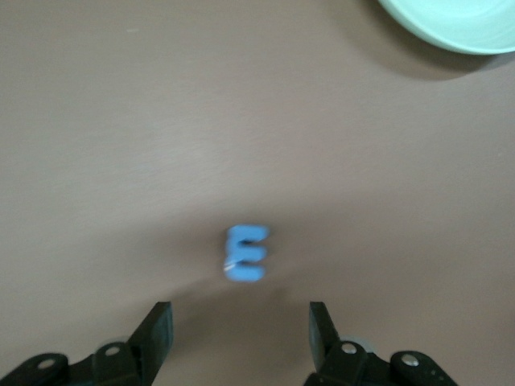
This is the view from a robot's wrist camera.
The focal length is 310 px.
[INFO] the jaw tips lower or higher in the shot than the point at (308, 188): Lower
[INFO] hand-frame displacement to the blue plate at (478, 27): Right by 18 cm, up by 18 cm and forward by 9 cm
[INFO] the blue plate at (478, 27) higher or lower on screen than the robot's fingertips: Higher
